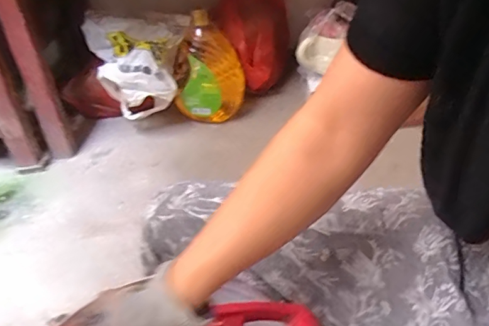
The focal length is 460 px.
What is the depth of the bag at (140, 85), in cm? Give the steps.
Edges: (110, 96), (166, 67)
True size: about 18.9 cm
Size in pixels = sqrt((166 - 110)^2 + (96 - 67)^2) = 63 px
Distance from the camera = focal length * true size / size in pixels = 460 * 18.9 / 63 = 138.0 cm
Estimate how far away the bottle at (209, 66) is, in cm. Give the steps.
Edges: (204, 10), (204, 122)
True size: about 35.1 cm
Size in pixels = 122 - 10 = 112 px
Distance from the camera = focal length * true size / size in pixels = 460 * 35.1 / 112 = 144.2 cm
